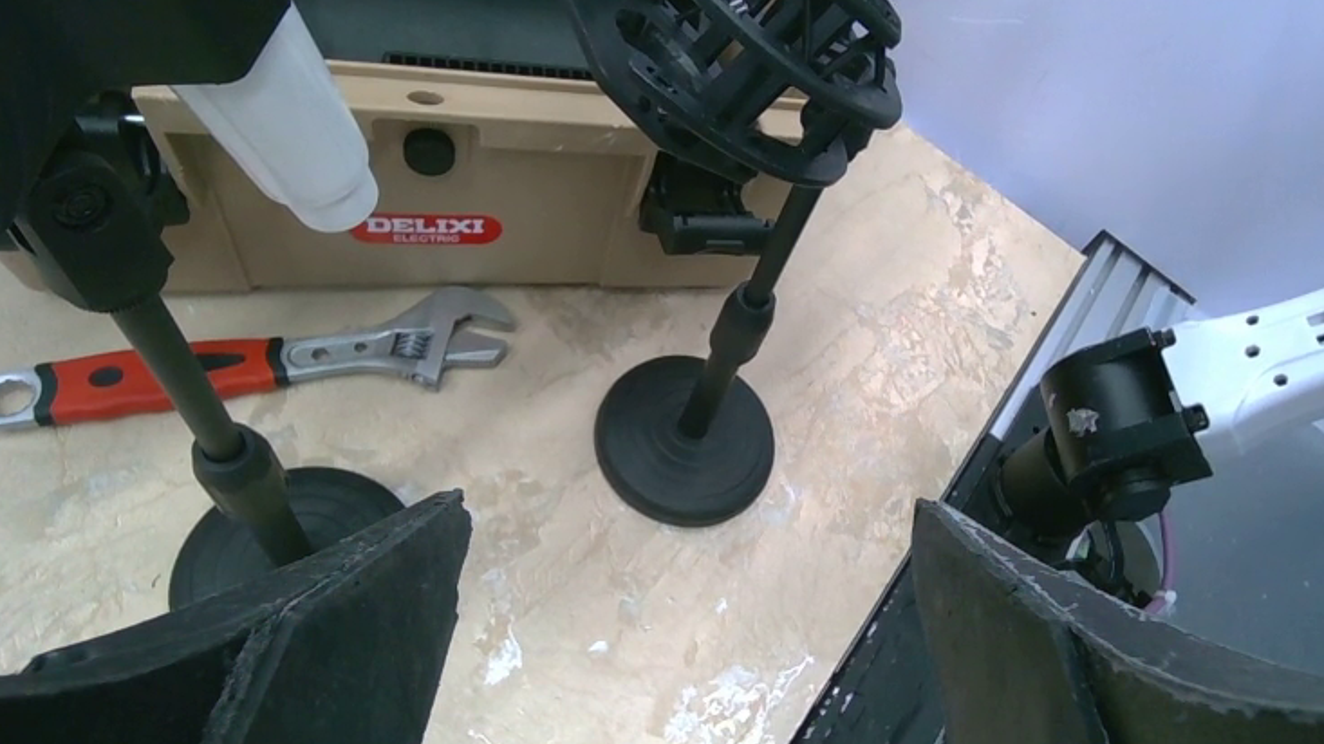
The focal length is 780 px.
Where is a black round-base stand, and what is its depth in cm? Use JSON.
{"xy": [690, 479], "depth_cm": 44.8}
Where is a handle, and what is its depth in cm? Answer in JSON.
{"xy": [96, 389], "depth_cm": 38.2}
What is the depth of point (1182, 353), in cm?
39.0
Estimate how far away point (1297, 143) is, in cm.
55.1
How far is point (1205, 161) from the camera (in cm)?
59.6
